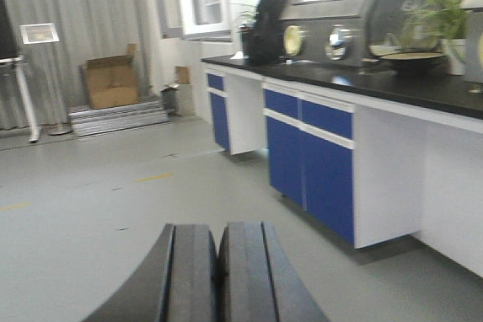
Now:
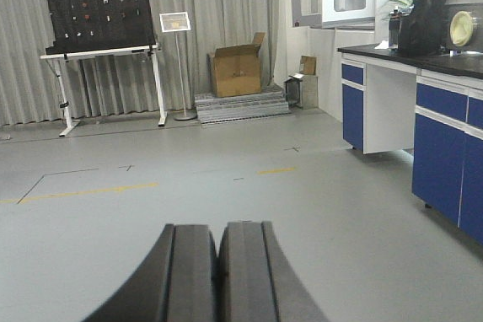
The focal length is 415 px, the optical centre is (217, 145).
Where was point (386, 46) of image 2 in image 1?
[240, 57]
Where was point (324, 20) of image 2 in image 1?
[186, 33]
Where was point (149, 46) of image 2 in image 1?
[11, 59]
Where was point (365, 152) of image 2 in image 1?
[232, 153]
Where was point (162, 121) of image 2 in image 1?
[34, 137]
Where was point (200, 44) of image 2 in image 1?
[70, 55]
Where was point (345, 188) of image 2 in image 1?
[215, 187]
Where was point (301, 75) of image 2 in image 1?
[177, 84]
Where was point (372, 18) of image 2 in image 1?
[229, 31]
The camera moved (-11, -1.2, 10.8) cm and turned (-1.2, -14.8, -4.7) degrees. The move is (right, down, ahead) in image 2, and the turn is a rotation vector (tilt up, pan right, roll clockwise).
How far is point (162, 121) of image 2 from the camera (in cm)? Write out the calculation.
In image 1: (34, 137)
Lens distortion: small
With the camera's turn undone = (34, 137) rotated by (1.2, 14.8, 4.7) degrees = (153, 119)
Parallax in x = 153 - 162 = -9 px, too small to triangulate
Depth by eye ≈ 440.9 cm
